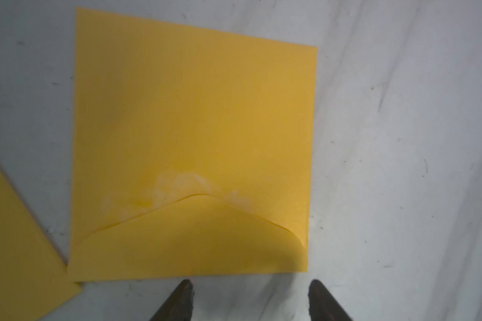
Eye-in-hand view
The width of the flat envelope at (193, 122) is 11 cm.
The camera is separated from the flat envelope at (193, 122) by 10 cm.
